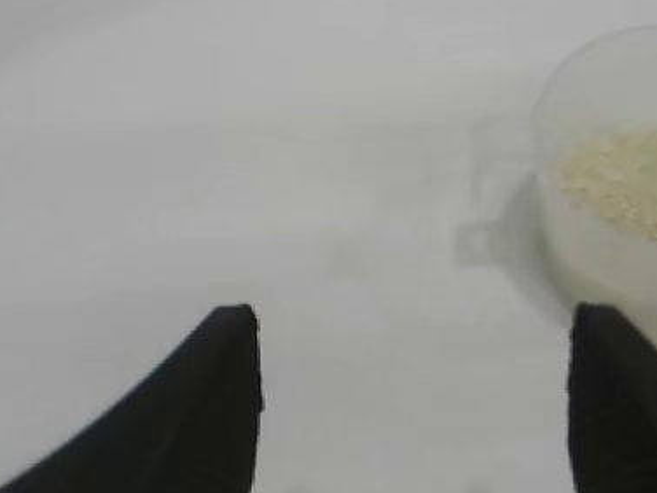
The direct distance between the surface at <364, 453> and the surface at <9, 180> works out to 17.5 cm.
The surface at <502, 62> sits 34.5 cm from the camera.
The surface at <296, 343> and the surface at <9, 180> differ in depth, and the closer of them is the surface at <296, 343>.
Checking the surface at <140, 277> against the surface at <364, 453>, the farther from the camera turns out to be the surface at <140, 277>.
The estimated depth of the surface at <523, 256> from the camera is 30.3 cm.
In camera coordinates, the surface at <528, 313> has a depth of 29.3 cm.
